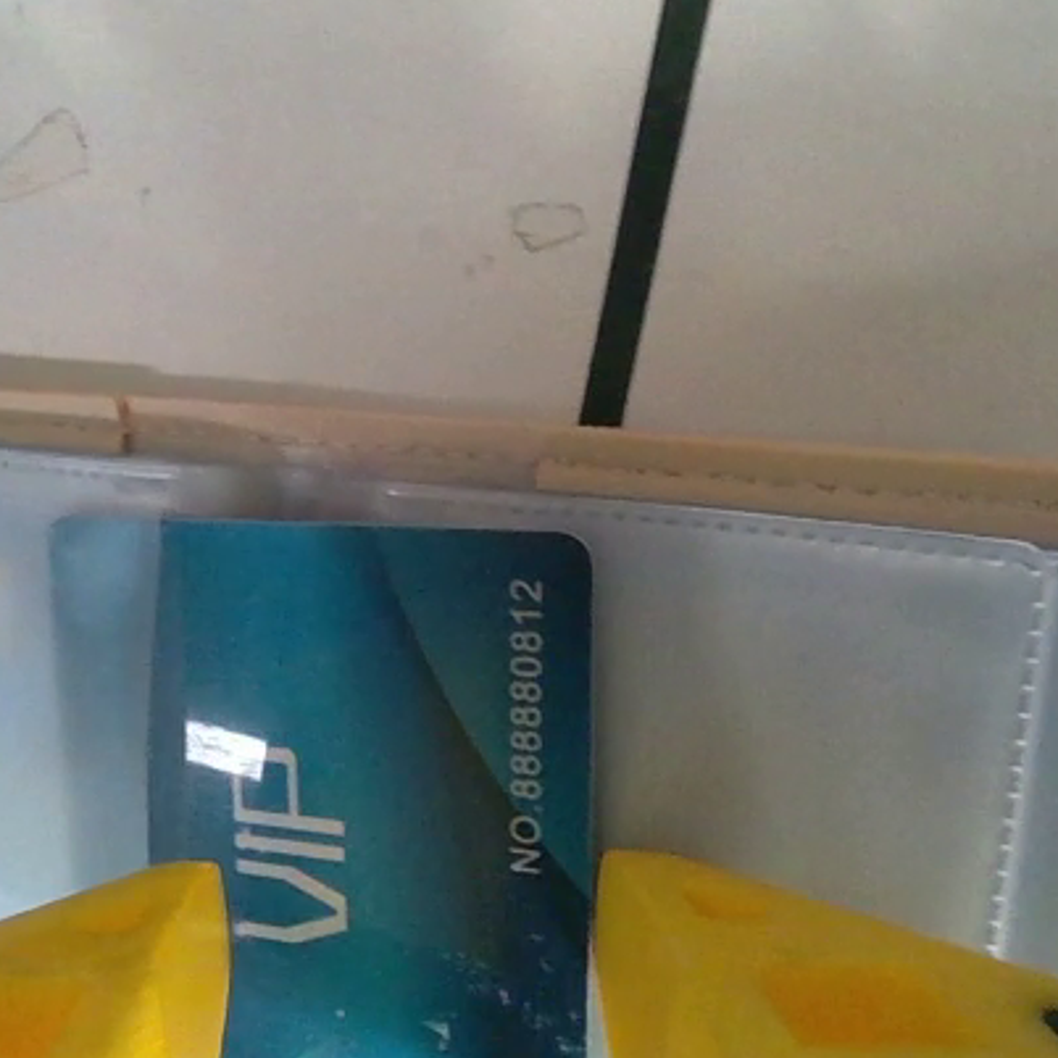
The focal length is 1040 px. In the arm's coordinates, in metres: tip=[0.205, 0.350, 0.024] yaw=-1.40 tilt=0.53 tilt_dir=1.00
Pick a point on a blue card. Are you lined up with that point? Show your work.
Blue card: pixel (372, 693)
Where the gripper would land: (422, 900)
Error right in the image ≈ -0.005 m
Error up in the image ≈ 0.020 m
Image right, in the arm's axes = (cos(yaw), sin(yaw)) = (cos(-1.40), sin(-1.40)) = (0.170, -0.985)
Image up, in the arm's axes = (-sin(yaw), cos(yaw)) = (0.985, 0.170)
Move = error right × image right + error up × image up = -0.005 × (0.170, -0.985) + 0.020 × (0.985, 0.170) = (0.019, 0.008) m
Goal = tip + move = (0.205, 0.350) + (0.019, 0.008) = (0.224, 0.358) m
Length of the move = √(0.019² + 0.008²) = 0.021 m
Lined up (within 0.02 m)? 0.021 ≥ 0.02, so no
